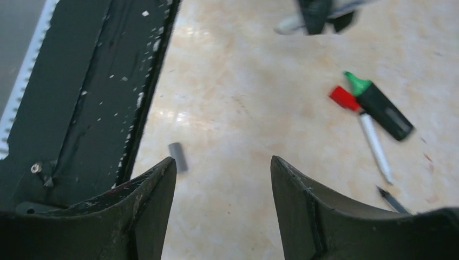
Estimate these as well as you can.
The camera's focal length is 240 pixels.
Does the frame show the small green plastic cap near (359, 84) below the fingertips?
no
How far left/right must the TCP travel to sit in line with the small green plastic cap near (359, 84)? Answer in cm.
14.5 cm right
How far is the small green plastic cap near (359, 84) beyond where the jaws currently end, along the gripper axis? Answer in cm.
12.2 cm
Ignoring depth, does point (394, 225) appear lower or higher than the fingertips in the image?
lower
